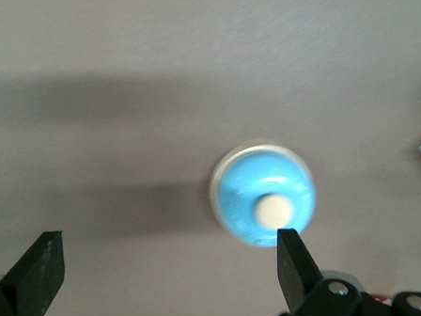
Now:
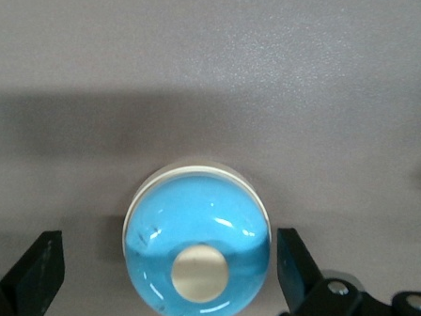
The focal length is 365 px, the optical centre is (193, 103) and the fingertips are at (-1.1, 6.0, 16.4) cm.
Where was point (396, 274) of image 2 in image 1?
[391, 217]
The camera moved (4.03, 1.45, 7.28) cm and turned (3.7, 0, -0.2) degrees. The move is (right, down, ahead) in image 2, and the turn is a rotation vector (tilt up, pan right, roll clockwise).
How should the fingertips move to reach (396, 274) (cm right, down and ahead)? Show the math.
Match in image 1: (391, 217)
Lens distortion: small
Corrected for the turn = (391, 217) rotated by (-3.7, 0, 0.2) degrees = (395, 244)
Shift in y = 244 - 274 = -30 px
Pixels from centre = 244 - 103 = 141 px
Depth = (focal length × move down - pixels from centre × move ahead) / shift = (365 × 1.45 - 141 × 7.28) / (-30) = (529.25 - 1026.48) / (-30) = -497.23 / (-30) = 16.6 cm
Right of the camera = (x - centre x) × depth / focal length = (396 - 193) × 16.6 / 365 = 9.2 cm
Down from the camera = (y - centre y) × depth / focal length = (274 - 103) × 16.6 / 365 = 7.8 cm
Offset = (right, down, depth) - fingertips = (9.2, 7.8, 16.6) - (-1.1, 6.0, 16.4) = (10.3, 1.8, 0.2) cm
If I closed now, would that point be between the fingertips? no
